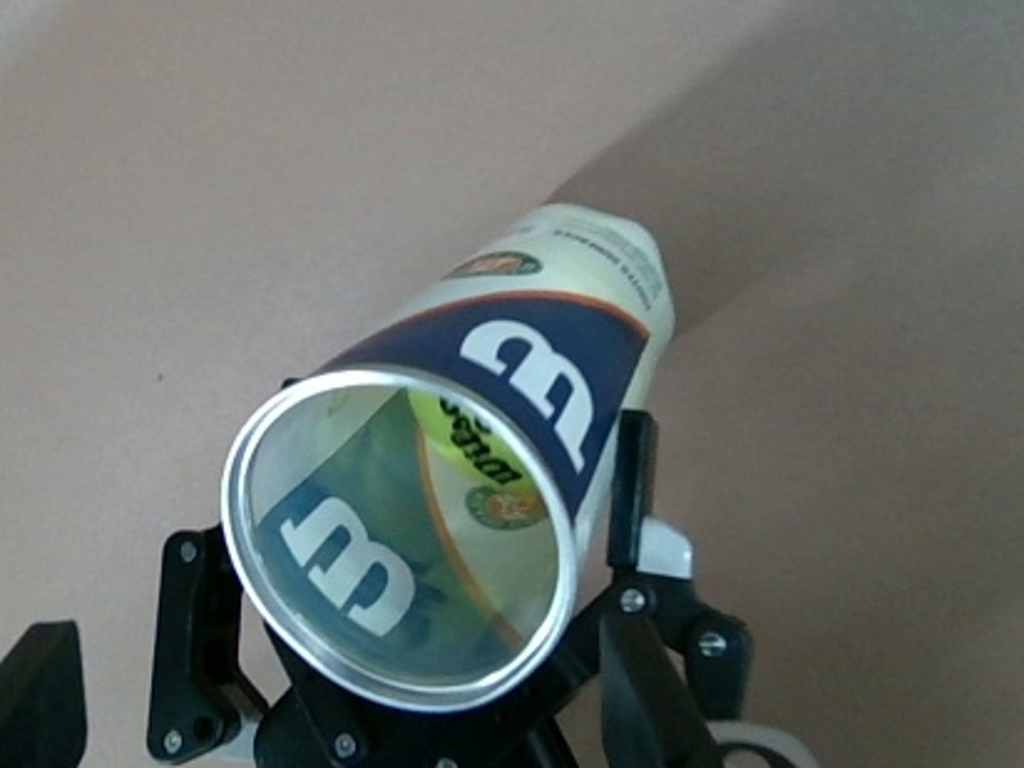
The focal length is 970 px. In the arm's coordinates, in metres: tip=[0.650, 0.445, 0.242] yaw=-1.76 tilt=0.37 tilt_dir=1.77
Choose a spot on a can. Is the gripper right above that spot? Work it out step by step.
Can: at (418, 488)
Going straight down, the gripper lands at: (470, 455)
Error right in the picture ≈ -0.012 m
Error up in the picture ≈ -0.008 m
Picture right, in the arm's axes = (cos(yaw), sin(yaw)) = (cos(-1.76), sin(-1.76)) = (-0.188, -0.982)
Picture up, in the arm's axes = (-sin(yaw), cos(yaw)) = (0.982, -0.188)
Move = error right × picture right + error up × picture up = -0.012 × (-0.188, -0.982) + (-0.008) × (0.982, -0.188) = (-0.006, 0.013) m
Target = tip + move = (0.650, 0.445) + (-0.006, 0.013) = (0.644, 0.458) m
Length of the move = √((-0.006)² + 0.013²) = 0.014 m
Lined up (within 0.02 m)? 0.014 < 0.02, so yes
